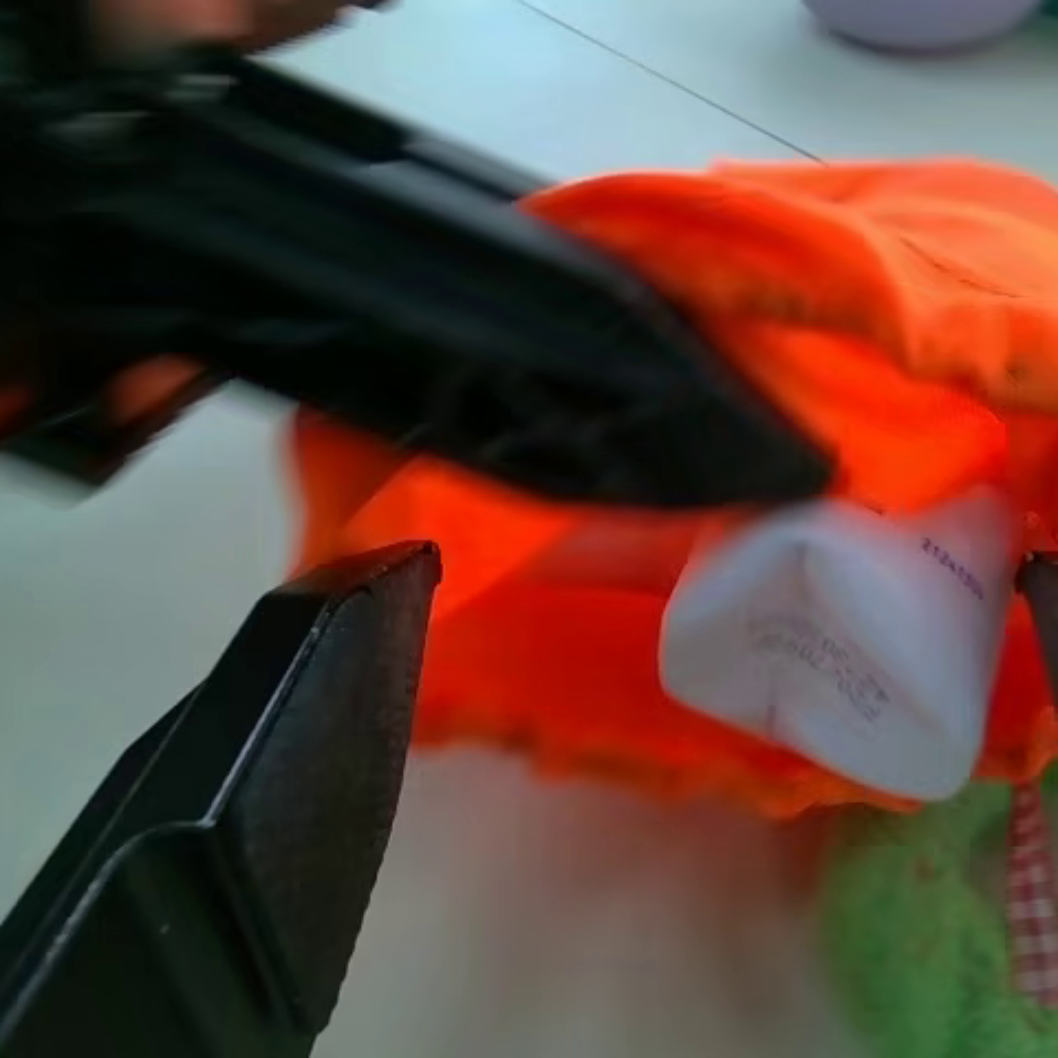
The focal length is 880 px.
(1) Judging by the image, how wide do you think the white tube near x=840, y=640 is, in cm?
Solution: About 4.0 cm, judging by the image.
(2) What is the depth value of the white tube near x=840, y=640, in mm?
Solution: The white tube near x=840, y=640 sits about 98 mm away.
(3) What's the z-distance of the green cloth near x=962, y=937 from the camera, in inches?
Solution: 5.4 in, roughly.
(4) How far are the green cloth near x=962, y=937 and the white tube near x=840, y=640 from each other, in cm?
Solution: Somewhere around 7.2 cm.
